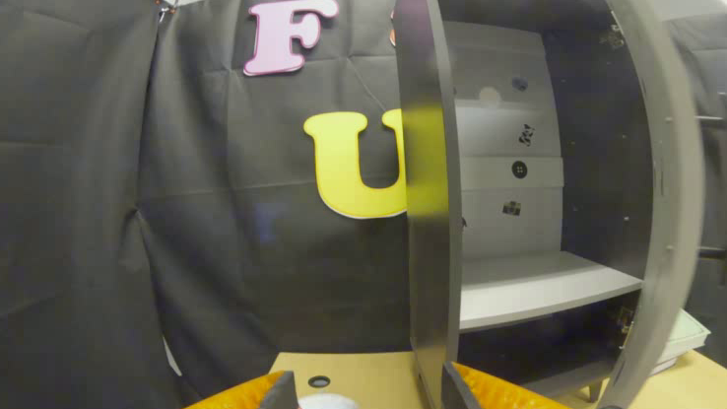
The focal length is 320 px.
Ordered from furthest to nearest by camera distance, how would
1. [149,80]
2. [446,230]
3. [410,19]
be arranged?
[149,80] > [410,19] > [446,230]

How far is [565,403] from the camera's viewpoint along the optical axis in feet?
1.580

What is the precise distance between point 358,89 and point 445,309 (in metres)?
0.731

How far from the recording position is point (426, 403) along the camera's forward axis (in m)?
0.604

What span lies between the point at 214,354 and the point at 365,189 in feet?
2.523

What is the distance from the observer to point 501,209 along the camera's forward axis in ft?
2.262

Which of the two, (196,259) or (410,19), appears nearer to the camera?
(410,19)

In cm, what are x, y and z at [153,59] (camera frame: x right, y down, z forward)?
(-71.8, -57.0, 79.0)

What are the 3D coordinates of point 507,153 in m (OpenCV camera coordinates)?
(0.340, -0.140, 0.680)

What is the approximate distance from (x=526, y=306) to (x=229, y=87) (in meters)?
0.983

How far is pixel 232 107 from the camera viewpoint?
84.3 centimetres

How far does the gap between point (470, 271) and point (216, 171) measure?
2.420ft

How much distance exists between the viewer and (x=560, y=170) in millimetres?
678

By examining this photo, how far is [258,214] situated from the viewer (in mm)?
843

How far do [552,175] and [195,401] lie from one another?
1.375 metres

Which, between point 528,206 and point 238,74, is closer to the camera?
point 528,206

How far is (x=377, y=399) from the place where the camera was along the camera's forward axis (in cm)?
63.7

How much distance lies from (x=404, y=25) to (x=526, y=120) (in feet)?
1.273

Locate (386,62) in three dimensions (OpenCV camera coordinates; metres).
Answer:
(0.069, -0.496, 0.877)

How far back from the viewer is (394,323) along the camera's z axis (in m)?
0.876

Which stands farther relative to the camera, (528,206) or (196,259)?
(196,259)

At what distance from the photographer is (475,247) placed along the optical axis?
0.699 m

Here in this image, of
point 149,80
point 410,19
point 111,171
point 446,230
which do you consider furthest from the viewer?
point 149,80
